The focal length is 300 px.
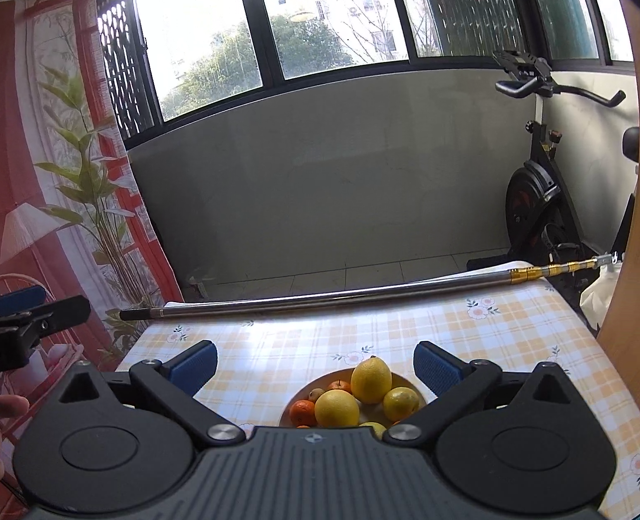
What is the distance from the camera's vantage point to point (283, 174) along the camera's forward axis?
59.78 inches

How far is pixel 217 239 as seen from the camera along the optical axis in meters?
1.734

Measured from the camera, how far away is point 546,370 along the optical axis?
6.9 cm

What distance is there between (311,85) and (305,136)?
0.917ft

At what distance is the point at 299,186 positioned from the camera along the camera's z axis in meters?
1.536

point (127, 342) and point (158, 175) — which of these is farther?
point (158, 175)

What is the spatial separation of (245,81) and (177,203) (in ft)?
2.638

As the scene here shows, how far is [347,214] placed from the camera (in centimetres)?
158.1

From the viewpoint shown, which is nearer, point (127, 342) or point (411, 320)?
point (411, 320)

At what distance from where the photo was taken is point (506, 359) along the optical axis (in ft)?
1.291

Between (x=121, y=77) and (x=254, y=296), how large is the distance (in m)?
1.740

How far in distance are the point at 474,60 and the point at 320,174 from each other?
3.345 ft

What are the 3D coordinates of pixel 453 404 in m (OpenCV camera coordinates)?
(0.033, 0.035, 0.065)

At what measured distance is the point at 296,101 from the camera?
4.367 feet

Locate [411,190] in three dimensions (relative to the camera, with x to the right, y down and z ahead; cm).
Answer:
(45.6, -34.9, 147.5)

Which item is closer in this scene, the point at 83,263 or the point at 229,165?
the point at 83,263

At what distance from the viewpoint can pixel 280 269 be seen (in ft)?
5.852

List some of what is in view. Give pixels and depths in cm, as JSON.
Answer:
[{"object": "checked table", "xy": [502, 325], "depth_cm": 45.5}]
